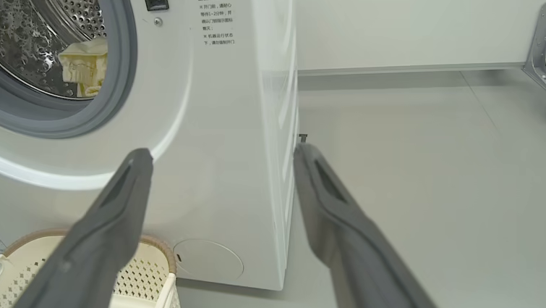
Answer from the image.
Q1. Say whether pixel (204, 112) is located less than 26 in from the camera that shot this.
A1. Yes

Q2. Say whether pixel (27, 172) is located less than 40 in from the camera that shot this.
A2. Yes

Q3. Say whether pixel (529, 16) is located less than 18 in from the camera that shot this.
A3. No

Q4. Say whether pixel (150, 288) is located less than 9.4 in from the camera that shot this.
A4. No

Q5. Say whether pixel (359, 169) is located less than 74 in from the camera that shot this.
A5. Yes

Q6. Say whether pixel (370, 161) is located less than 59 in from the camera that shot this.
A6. Yes

